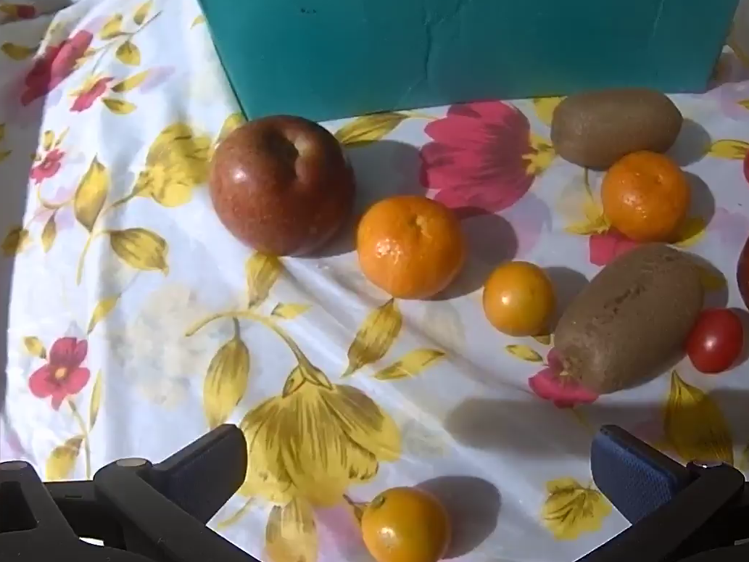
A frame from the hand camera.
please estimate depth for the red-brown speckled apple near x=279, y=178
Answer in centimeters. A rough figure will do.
22cm.
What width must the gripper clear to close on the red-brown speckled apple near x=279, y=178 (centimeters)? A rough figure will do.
6cm.
